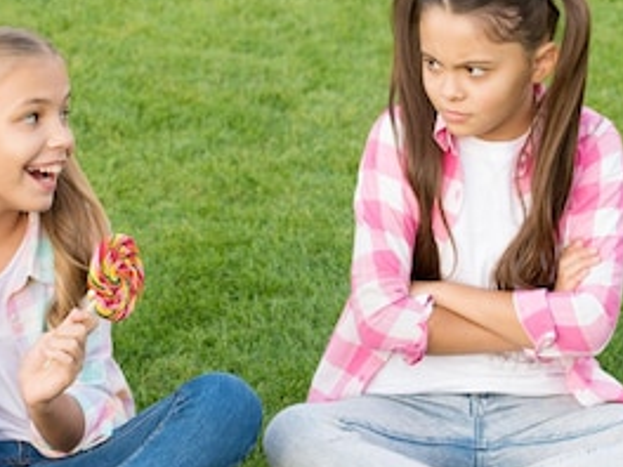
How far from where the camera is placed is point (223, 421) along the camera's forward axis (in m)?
3.40

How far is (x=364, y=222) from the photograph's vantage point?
3737mm

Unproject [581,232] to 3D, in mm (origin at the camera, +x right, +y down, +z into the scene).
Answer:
(550, -2, 3754)

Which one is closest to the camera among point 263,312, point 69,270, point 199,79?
point 69,270

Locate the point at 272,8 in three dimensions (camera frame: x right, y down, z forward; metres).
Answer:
(-0.16, -0.90, 7.35)

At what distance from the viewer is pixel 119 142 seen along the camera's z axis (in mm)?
5906

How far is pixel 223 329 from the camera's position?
465 centimetres

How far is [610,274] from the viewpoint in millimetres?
3703

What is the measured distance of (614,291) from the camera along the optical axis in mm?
3695

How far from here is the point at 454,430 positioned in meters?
3.77

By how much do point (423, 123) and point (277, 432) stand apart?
69 centimetres

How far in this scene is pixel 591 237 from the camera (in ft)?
12.3

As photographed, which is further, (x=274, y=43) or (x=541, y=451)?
(x=274, y=43)

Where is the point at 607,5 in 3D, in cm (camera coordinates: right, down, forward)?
(119, -91, 744)

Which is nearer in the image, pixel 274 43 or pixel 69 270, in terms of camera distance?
pixel 69 270

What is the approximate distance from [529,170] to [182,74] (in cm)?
297

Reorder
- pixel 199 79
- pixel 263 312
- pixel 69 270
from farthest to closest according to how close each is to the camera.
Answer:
pixel 199 79, pixel 263 312, pixel 69 270

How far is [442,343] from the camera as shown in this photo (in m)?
3.73

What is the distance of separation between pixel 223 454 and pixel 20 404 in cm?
43

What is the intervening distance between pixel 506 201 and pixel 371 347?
0.41 meters

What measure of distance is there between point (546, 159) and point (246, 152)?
228cm

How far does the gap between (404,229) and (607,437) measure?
23.0 inches

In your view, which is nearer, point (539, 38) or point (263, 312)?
point (539, 38)
